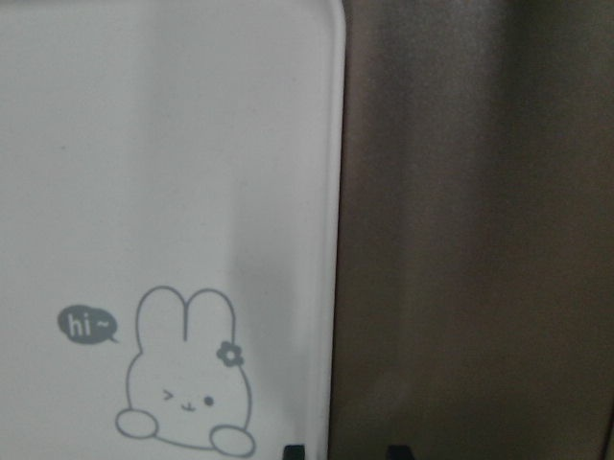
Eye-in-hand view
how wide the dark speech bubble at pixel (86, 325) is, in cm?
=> Maybe 1.5cm.
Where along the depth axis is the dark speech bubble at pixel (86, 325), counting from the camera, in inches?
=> Its depth is about 7.2in.
